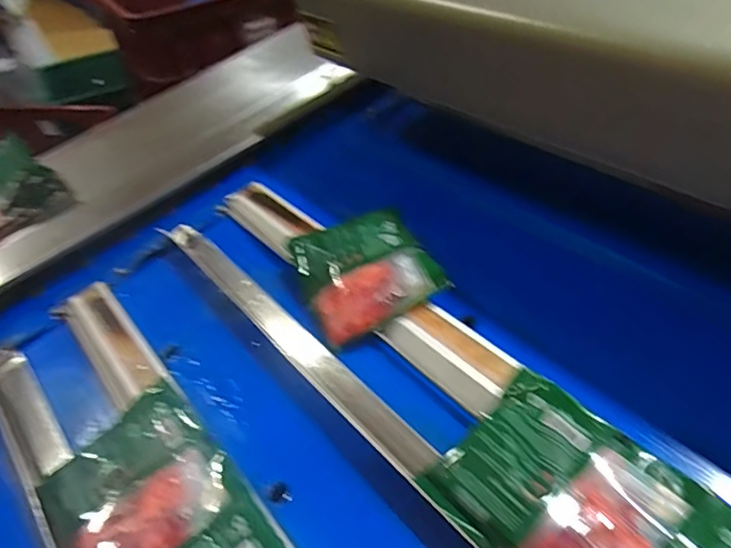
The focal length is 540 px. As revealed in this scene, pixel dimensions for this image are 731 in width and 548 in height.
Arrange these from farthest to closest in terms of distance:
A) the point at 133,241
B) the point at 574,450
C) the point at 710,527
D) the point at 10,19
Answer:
1. the point at 10,19
2. the point at 133,241
3. the point at 574,450
4. the point at 710,527

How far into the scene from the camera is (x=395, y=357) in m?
0.500

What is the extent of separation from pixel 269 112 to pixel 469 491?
58.2 centimetres

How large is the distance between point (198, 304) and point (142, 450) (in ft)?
0.597

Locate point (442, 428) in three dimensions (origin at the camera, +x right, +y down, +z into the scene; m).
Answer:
(0.070, 0.141, 0.490)

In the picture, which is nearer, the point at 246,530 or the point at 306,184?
the point at 246,530

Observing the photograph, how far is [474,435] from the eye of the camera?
1.305ft

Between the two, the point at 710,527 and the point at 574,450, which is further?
the point at 574,450

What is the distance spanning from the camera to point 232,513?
0.397 m

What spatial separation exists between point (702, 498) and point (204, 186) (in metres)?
0.633

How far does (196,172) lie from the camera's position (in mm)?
713

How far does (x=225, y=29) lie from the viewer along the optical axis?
1.127 m

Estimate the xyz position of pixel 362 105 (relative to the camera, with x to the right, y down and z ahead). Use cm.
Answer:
(-0.5, -23.5, 74.7)

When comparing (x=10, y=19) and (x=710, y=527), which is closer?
(x=710, y=527)

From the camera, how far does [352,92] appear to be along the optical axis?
0.768 meters

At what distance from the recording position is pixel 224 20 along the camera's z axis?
1.102 metres

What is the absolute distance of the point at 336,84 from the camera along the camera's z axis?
0.808m

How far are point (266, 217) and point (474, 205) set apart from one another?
10.09 inches

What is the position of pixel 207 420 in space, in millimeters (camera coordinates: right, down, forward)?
(-143, 133, 486)

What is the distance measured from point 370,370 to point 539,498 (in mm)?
192

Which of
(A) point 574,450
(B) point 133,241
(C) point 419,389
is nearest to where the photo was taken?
(A) point 574,450

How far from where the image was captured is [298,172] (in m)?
0.736

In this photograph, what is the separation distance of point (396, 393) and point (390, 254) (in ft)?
0.434
